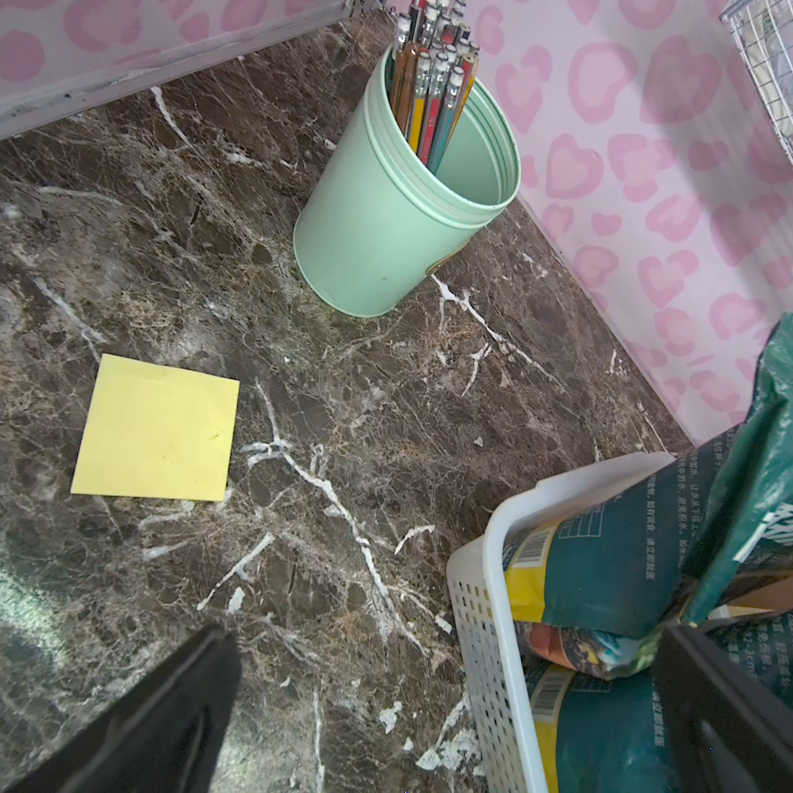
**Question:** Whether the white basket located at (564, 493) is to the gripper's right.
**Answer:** yes

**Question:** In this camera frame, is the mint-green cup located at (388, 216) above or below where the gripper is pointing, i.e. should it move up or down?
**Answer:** up

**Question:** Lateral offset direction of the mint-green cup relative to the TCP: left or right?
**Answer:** left

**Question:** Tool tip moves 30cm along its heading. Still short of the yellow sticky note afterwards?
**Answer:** no

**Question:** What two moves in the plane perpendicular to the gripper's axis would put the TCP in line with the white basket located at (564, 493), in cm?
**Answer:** 8.5cm to the right / 11.4cm down

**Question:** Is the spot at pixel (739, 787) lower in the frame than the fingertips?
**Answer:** yes

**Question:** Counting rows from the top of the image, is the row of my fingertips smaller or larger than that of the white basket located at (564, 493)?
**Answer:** larger

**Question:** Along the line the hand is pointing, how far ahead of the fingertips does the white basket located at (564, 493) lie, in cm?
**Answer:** ~19.2cm

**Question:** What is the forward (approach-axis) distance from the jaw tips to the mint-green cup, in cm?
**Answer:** ~23.5cm

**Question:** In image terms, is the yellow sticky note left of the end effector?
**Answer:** yes

